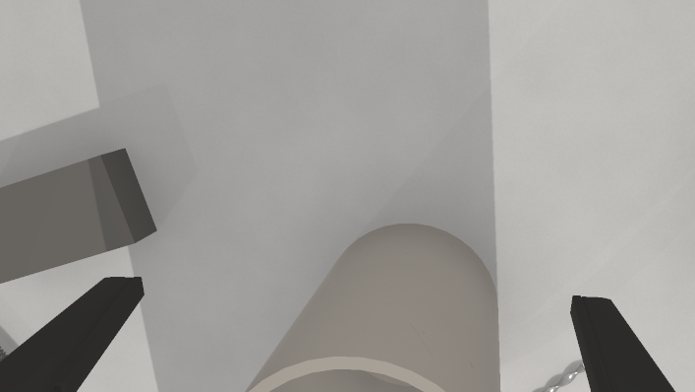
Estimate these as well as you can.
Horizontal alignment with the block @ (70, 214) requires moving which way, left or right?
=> Left.
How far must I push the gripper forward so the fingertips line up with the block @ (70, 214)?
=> Around 10.2 centimetres.
